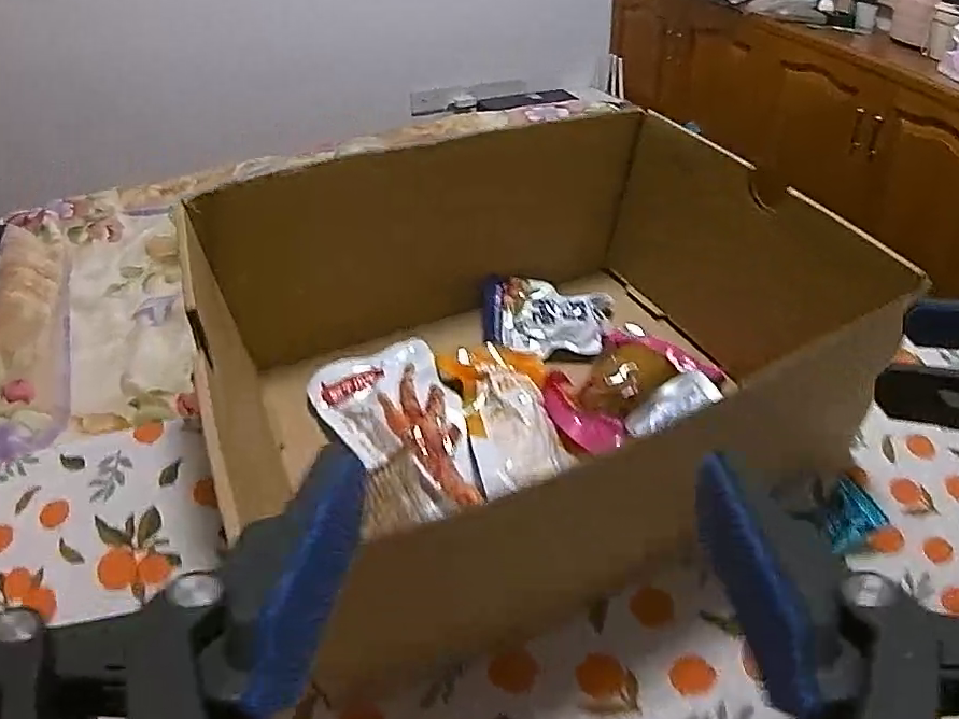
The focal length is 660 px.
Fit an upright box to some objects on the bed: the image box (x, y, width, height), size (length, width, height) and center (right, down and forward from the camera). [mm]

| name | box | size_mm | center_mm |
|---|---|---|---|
| brown snack wrapper | [579, 341, 99, 77] | [50, 33, 35] | [78, 20, 364] |

